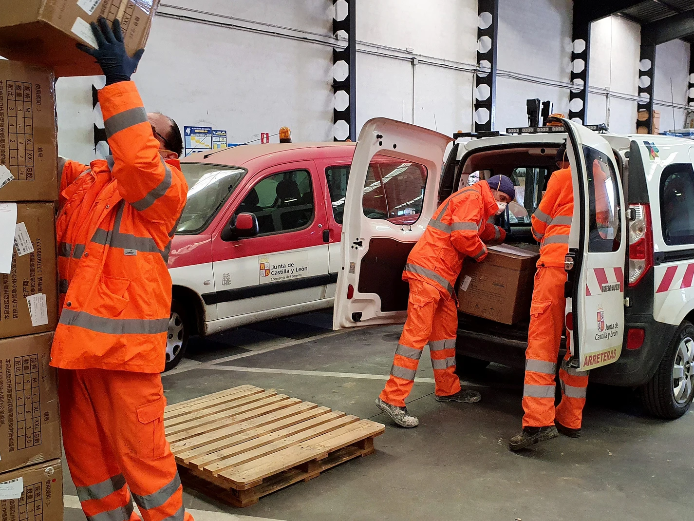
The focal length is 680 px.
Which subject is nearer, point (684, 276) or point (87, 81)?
point (684, 276)

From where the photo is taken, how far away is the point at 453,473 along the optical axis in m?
3.65

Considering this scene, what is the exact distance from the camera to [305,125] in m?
11.3

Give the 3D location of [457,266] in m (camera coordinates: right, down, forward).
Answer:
(0.74, 0.04, 4.52)

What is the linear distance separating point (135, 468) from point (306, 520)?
3.24 ft

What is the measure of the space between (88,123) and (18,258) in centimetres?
684

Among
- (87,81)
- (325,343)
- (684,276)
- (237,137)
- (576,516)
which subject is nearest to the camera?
(576,516)

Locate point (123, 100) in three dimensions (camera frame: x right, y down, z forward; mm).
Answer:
(-741, -533, 2300)

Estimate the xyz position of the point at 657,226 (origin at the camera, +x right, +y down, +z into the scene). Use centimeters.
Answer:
(182, -20, 394)

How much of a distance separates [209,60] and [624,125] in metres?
14.7

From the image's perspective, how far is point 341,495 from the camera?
11.2 feet

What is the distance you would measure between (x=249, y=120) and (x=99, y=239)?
8277 millimetres

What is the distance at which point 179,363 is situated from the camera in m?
5.84

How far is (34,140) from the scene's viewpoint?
7.73 feet

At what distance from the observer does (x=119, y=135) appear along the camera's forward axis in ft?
7.49

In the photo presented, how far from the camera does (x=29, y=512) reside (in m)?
2.43

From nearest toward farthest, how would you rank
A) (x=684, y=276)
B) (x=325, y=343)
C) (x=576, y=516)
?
1. (x=576, y=516)
2. (x=684, y=276)
3. (x=325, y=343)

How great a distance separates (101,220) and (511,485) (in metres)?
2.41

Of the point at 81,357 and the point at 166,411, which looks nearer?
the point at 81,357

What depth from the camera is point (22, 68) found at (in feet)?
7.58

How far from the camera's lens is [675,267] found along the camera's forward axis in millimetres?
4082

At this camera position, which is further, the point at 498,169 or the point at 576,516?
the point at 498,169

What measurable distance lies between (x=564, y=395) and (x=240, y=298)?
9.66 feet
